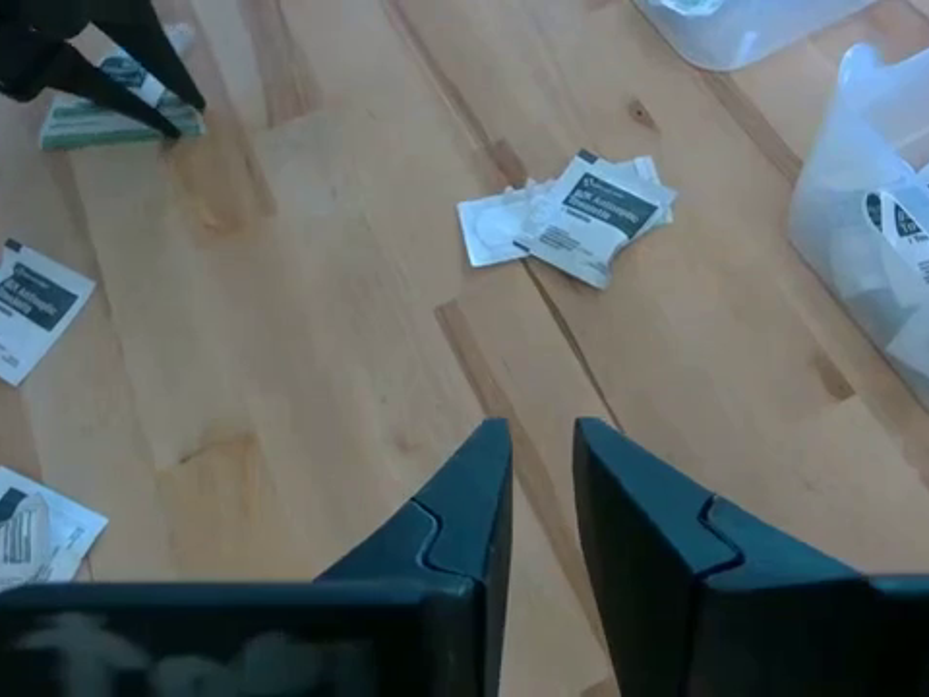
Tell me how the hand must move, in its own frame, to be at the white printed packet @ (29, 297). 0.225 metres to the left / 0.026 metres down / 0.182 metres forward
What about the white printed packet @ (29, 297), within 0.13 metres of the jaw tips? no
